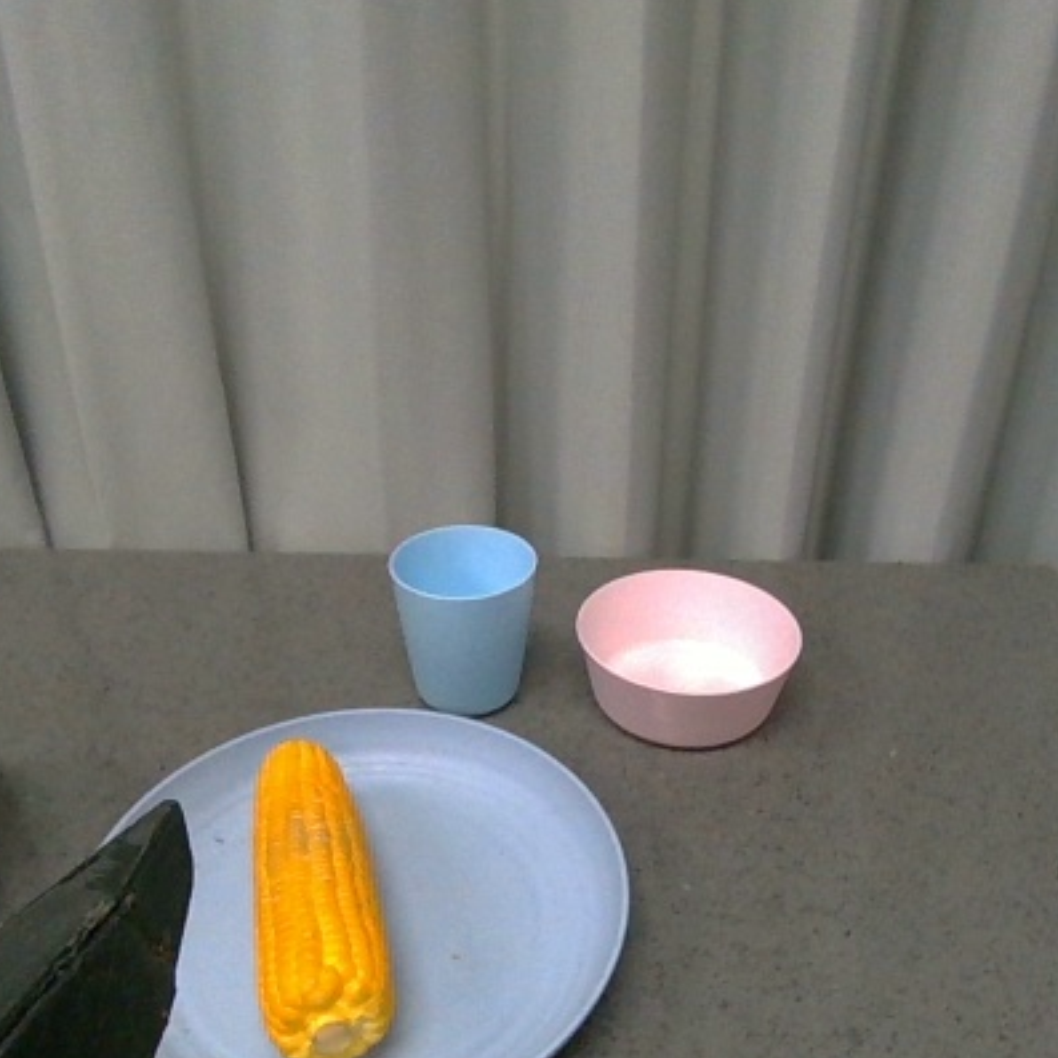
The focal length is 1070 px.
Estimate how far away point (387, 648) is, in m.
0.635
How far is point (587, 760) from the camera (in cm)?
54.3
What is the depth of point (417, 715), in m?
0.525
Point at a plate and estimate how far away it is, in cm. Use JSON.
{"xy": [499, 859], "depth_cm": 47.4}
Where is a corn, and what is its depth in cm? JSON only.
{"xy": [329, 992], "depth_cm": 36.3}
